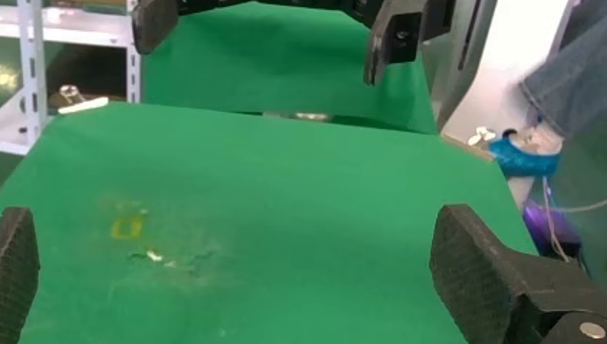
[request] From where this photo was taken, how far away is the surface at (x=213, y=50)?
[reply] 1.34 metres
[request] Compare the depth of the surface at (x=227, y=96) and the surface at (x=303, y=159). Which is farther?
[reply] the surface at (x=227, y=96)
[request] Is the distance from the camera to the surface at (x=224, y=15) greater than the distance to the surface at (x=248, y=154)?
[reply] yes
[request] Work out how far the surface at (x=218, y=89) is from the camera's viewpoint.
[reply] 1.38 metres
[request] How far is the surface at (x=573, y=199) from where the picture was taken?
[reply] 2.46 metres
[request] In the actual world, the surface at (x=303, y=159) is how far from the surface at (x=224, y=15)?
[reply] 0.61 metres
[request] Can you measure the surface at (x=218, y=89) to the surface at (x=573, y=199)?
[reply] 1.60 metres
